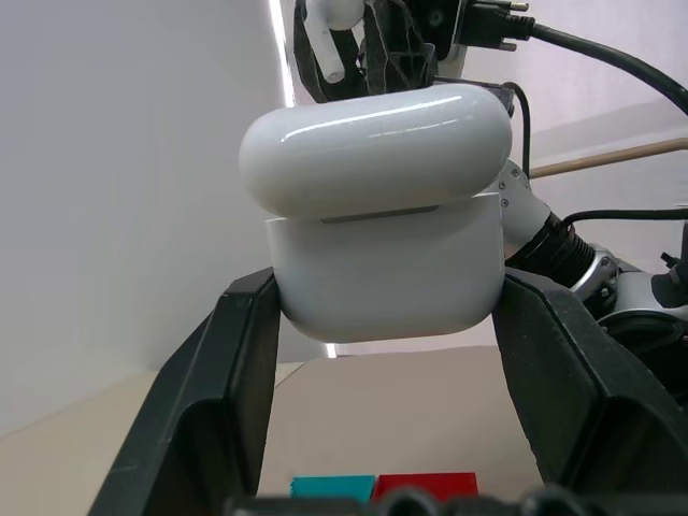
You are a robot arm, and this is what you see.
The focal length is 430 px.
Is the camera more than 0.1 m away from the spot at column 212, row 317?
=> no
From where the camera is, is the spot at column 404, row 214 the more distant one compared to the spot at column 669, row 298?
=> no
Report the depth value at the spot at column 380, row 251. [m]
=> The camera is 0.087 m from the spot at column 380, row 251.
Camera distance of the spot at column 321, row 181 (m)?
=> 0.072 m, roughly.
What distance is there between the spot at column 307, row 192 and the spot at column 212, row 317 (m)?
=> About 0.027 m, straight-line.
